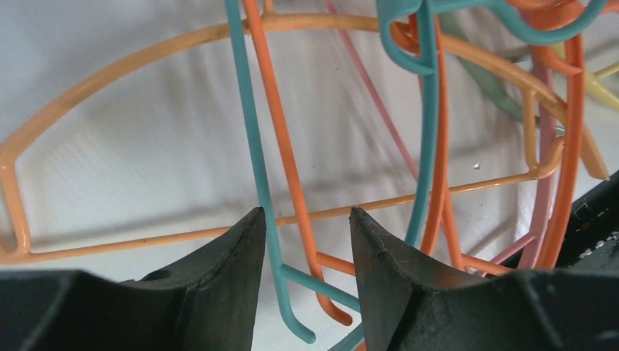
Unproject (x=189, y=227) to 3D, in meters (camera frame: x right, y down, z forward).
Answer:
(-0.077, 0.032, 0.198)

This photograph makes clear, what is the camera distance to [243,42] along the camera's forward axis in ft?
0.522

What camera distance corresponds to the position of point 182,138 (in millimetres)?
191

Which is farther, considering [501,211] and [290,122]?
[501,211]

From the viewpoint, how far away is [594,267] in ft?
0.809

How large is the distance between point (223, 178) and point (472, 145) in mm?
173

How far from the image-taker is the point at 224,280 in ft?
0.256

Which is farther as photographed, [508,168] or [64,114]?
[508,168]

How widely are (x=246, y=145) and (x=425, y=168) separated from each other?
0.107 metres

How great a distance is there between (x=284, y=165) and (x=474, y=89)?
147 mm

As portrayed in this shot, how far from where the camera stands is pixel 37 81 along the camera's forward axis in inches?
6.89

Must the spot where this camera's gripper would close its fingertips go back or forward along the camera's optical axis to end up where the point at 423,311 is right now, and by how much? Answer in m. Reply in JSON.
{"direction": "back", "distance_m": 0.095}

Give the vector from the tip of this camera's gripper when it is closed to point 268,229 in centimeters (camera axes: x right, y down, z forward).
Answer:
(-2.2, 1.1, 2.3)

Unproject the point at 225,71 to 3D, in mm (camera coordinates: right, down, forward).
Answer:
(-52, -64, 190)

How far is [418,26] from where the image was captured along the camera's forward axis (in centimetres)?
15.2

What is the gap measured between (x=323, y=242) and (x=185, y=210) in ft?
0.301

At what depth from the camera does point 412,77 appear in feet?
0.685

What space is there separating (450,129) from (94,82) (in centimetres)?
21.8

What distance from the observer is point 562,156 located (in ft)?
0.633

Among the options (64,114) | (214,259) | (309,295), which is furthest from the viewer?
(309,295)

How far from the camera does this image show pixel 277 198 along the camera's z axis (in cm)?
20.5

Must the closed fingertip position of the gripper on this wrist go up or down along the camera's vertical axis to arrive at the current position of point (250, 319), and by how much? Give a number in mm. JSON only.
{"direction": "down", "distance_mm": 33}

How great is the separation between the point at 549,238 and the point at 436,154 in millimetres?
99

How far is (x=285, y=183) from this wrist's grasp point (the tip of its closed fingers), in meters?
0.058

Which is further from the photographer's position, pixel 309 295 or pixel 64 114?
pixel 309 295

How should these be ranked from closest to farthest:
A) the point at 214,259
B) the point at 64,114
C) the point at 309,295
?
the point at 214,259
the point at 64,114
the point at 309,295

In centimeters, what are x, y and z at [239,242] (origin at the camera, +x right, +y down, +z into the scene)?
(-2.3, 2.1, 10.0)
